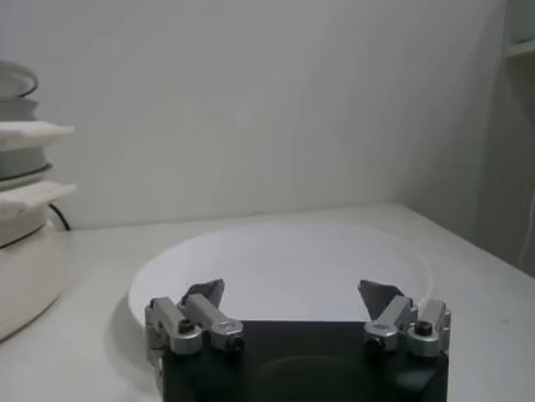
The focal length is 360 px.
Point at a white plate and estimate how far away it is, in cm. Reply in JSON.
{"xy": [292, 267], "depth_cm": 45.6}
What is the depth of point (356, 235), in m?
0.492
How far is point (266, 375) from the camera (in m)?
0.128
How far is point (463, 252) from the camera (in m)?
0.474
